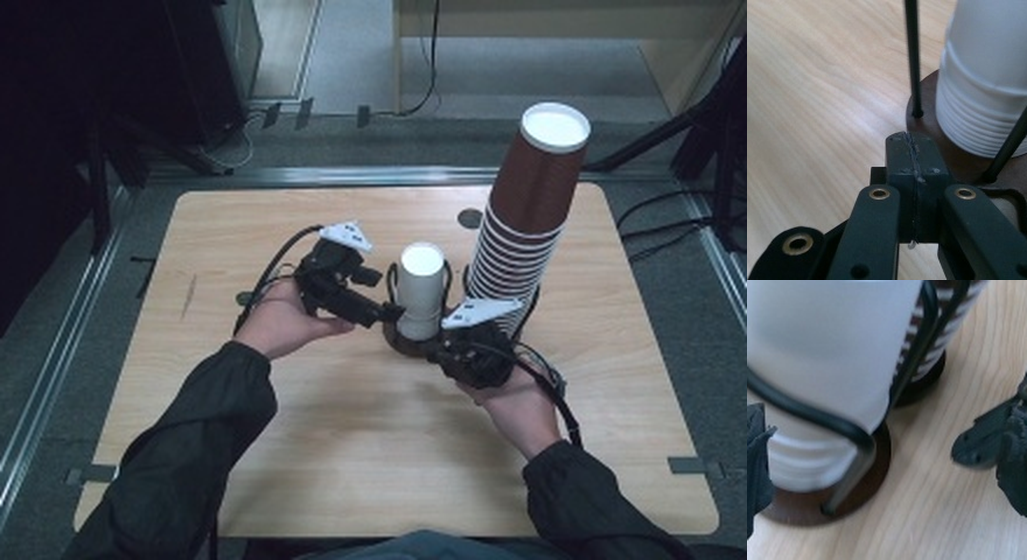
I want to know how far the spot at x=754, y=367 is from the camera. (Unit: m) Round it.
Relative to the camera, the spot at x=754, y=367 sits at a depth of 0.13 meters.
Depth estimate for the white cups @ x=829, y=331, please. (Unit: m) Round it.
The range from the camera to the white cups @ x=829, y=331 is 0.11 meters.
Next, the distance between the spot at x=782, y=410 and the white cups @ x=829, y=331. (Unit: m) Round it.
Between the spot at x=782, y=410 and the white cups @ x=829, y=331, the distance is 0.03 meters.
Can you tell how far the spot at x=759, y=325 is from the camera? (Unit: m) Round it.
The depth of the spot at x=759, y=325 is 0.11 meters.
